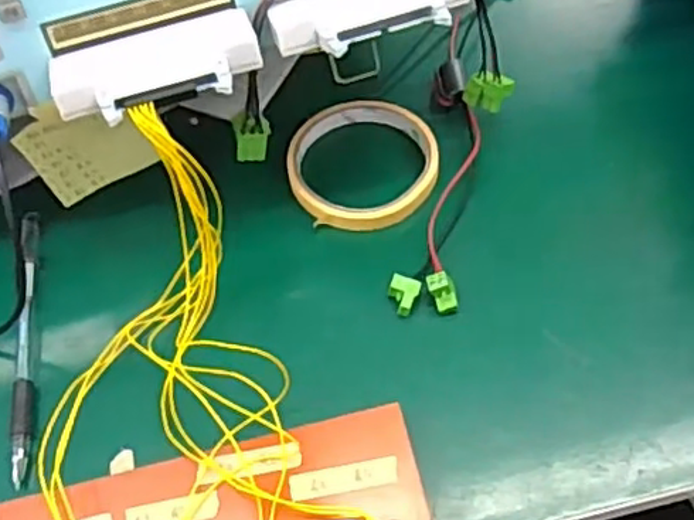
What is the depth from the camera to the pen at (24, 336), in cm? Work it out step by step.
Edges: (26, 214), (22, 487)
Real size across the line of sight: about 14.6 cm
Size in the image = sqrt((26 - 22)^2 + (487 - 214)^2) = 273 px
Focal length: about 830 px
Distance = focal length * real size / size in the image = 830 * 14.6 / 273 = 44.4 cm
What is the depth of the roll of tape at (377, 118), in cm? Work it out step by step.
Edges: (285, 166), (440, 166)
Real size across the line of sight: about 9.1 cm
Size in the image = 440 - 285 = 155 px
Distance = focal length * real size / size in the image = 830 * 9.1 / 155 = 48.7 cm
